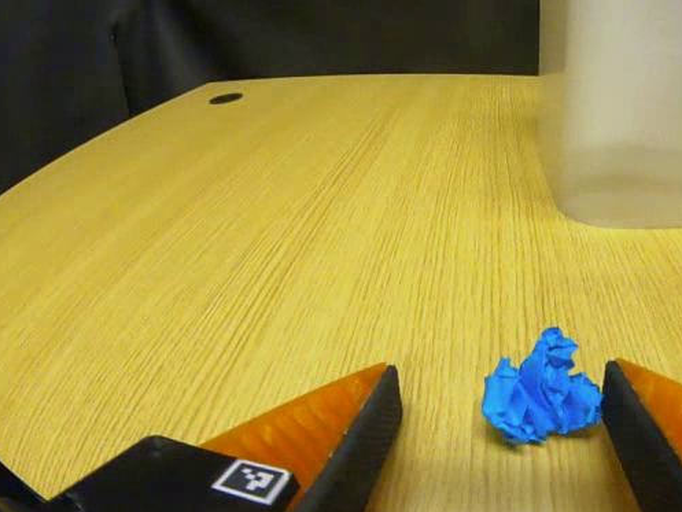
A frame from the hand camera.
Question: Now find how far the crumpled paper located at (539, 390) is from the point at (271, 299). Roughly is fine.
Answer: Around 14 centimeters.

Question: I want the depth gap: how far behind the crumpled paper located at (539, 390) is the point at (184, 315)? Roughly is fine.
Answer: Around 9 centimeters.

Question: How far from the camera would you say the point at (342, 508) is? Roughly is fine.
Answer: Around 10 centimeters.

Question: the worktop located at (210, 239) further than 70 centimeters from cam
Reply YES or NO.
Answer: NO.

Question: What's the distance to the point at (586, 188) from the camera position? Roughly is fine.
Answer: Around 23 centimeters.

